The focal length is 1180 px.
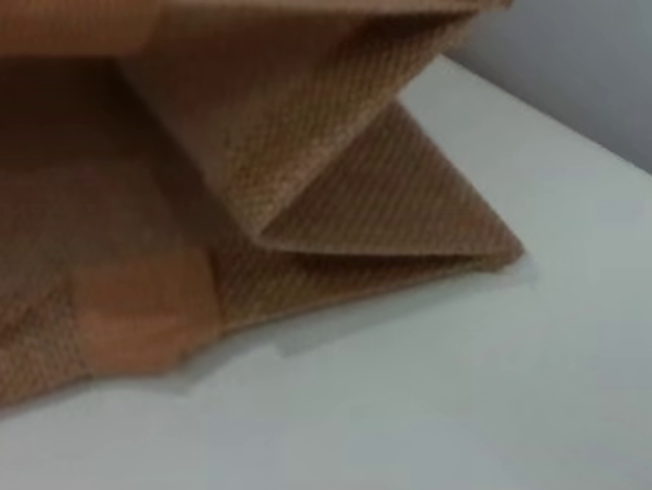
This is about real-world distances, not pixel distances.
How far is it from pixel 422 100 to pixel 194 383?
0.140m

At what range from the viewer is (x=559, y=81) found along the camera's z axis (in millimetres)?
413

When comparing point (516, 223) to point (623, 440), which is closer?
point (623, 440)

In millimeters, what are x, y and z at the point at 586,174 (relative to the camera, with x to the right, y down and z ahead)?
(80, -21, 372)

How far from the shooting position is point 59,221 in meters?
0.339

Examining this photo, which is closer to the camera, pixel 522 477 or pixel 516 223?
pixel 522 477

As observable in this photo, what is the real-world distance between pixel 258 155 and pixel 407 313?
6.0cm

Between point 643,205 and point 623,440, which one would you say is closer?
point 623,440

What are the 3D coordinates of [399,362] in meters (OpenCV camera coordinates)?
(0.019, 0.031, 0.314)

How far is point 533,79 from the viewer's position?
0.420 meters

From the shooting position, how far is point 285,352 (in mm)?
313

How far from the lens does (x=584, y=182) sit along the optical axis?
369 millimetres

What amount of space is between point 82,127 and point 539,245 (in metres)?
0.144

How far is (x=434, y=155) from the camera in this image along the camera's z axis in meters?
0.356

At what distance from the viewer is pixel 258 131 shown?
32.6 cm

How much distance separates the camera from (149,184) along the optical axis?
0.351 metres

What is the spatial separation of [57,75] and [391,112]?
0.111 meters

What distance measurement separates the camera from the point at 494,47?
0.428 m

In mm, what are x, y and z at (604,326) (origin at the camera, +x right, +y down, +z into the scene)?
(75, 22, 326)

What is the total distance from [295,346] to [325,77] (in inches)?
2.89

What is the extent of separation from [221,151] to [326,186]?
0.106ft
